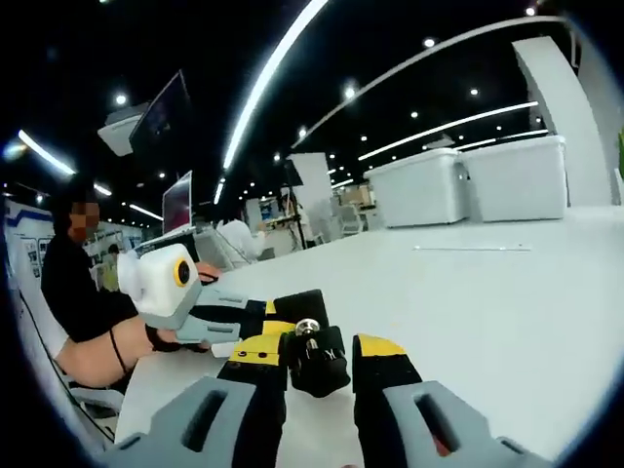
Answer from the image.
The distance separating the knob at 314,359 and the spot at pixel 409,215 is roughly 0.81 meters.
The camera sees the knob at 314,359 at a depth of 0.10 meters.
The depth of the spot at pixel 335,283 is 0.36 meters.
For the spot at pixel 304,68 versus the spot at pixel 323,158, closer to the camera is the spot at pixel 304,68.
